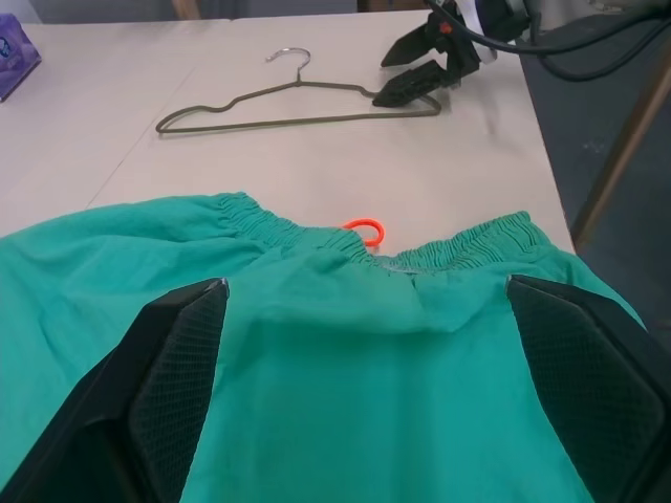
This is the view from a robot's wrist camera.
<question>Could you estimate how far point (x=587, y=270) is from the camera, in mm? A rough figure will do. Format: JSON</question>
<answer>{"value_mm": 220}</answer>
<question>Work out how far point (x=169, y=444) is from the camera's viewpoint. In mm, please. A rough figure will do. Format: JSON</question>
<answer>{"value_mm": 68}</answer>
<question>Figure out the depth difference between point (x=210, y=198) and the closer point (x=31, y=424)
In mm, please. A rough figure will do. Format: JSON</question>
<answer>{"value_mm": 73}</answer>
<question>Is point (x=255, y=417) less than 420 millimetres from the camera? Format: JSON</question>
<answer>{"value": true}</answer>
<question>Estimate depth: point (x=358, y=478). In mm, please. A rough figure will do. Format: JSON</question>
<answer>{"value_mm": 181}</answer>
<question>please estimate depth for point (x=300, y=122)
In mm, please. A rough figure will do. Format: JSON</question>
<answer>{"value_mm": 376}</answer>
